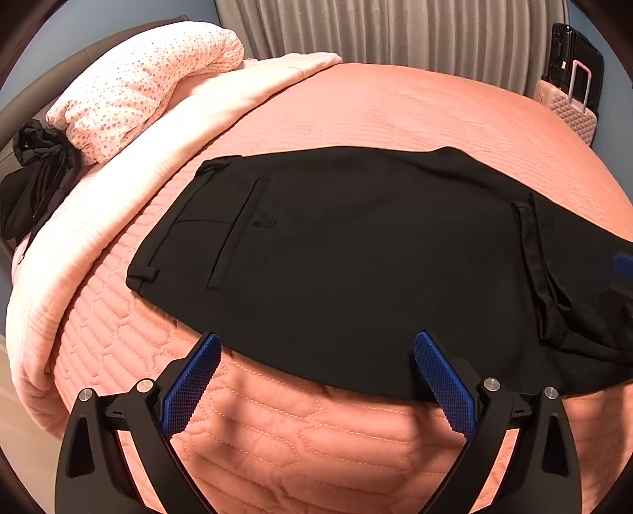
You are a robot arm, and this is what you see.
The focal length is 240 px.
Where along the depth axis is the coral quilt seen at (396, 111), counting from the camera, in centimeters?
Answer: 37.1
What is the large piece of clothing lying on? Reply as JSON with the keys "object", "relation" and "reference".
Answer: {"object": "black garment", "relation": "on", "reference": "bed"}
i need the depth for the point at (265, 403)
I need it in centimeters.
Answer: 12.7
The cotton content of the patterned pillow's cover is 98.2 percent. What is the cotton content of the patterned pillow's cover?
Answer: 98.2 percent
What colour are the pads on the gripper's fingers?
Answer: The pads on the gripper's fingers are blue.
Compute the depth of the point at (454, 313) in camera coordinates. I need it in centimeters.
Answer: 13.8
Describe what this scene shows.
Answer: The view is of a bedroom, with a dark garment laid out flat across a quilted bed. A patterned pillow and a bunched-up dark cloth are near the head of the bed, and luggage stands by the curtain in the background. Two gripper fingers reach in from the bottom of the view.
